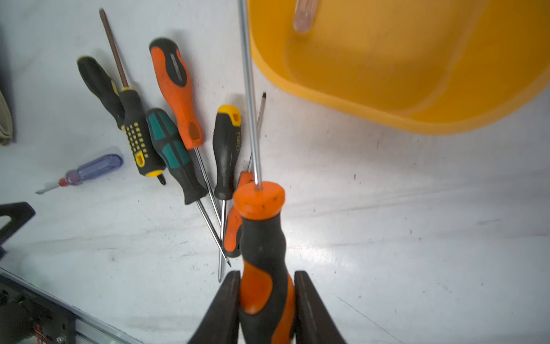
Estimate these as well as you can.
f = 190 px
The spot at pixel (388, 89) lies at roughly sixteen centimetres from the camera.
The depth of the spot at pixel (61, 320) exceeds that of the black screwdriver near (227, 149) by thirteen centimetres.
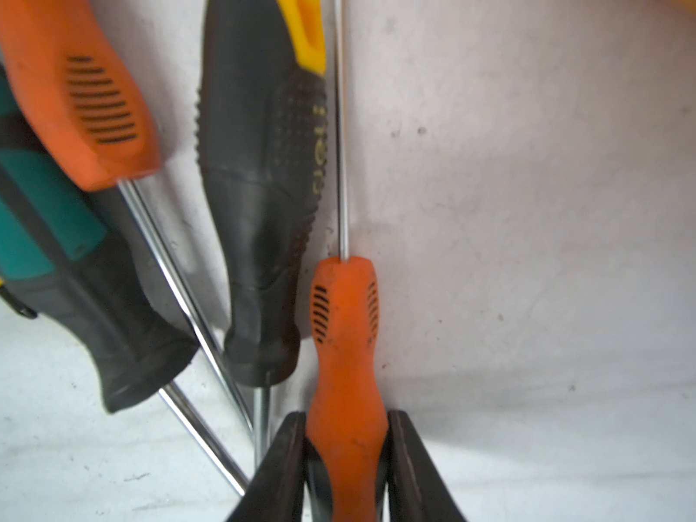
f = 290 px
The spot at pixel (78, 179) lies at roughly seven centimetres from the camera.
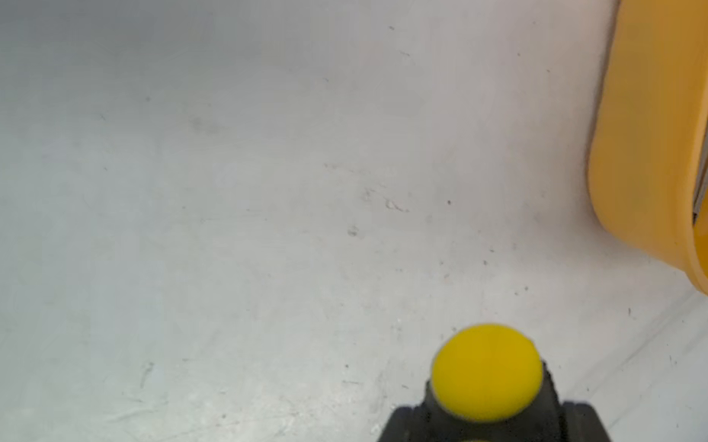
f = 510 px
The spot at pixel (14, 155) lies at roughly fifteen centimetres from the camera.
